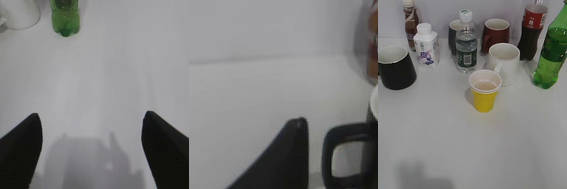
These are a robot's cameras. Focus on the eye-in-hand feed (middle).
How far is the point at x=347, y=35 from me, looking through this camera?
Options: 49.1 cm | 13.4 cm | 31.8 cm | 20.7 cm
49.1 cm
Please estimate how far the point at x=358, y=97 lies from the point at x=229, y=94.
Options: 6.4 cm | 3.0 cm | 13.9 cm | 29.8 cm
13.9 cm
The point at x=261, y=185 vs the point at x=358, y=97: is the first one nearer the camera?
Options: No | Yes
Yes
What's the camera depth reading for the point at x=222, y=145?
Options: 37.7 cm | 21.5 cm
37.7 cm
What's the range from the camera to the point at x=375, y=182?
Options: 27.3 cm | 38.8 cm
27.3 cm
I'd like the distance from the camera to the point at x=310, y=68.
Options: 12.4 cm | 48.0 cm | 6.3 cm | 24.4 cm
48.0 cm
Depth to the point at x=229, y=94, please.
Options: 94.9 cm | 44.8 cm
44.8 cm
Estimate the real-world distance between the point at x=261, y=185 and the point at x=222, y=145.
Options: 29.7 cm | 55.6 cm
29.7 cm
